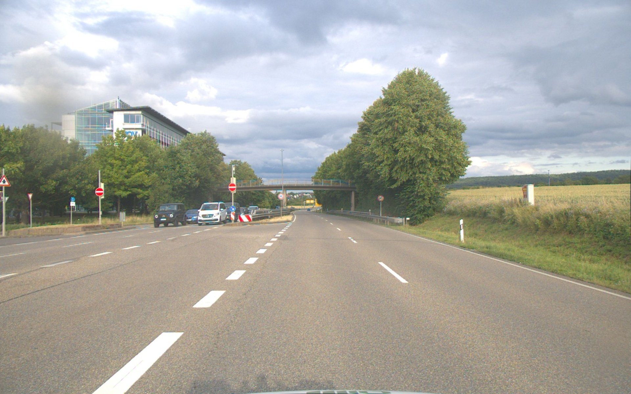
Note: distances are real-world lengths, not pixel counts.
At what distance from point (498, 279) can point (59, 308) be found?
8.55 meters

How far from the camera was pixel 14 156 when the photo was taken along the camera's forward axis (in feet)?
155

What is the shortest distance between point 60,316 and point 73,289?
8.58 ft

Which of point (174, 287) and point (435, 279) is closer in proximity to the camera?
point (174, 287)

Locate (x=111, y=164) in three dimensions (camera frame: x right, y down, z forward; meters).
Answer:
(-29.91, -3.97, 75.91)

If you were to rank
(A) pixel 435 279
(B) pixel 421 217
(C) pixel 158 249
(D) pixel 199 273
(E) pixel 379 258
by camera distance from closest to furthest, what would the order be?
(A) pixel 435 279 < (D) pixel 199 273 < (E) pixel 379 258 < (C) pixel 158 249 < (B) pixel 421 217

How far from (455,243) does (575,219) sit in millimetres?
4746

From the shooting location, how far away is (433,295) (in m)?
9.34

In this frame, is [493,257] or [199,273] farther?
[493,257]

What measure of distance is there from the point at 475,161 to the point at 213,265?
36054mm

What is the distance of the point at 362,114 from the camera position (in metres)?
54.0

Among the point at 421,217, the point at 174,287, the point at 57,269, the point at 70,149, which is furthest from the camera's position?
the point at 70,149

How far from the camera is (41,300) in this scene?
868 cm

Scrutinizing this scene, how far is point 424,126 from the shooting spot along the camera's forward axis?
46.8m

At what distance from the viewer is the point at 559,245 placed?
68.3ft

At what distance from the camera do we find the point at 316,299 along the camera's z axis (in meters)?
8.82

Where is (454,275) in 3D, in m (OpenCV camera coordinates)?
(3.05, 1.77, 12.13)

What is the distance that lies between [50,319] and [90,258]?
9364 mm

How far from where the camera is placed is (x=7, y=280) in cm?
1137

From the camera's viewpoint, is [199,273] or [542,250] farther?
[542,250]

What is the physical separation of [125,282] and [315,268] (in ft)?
15.1

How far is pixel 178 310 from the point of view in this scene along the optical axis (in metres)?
7.82

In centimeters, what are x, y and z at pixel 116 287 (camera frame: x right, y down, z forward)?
(-388, 169, 1006)
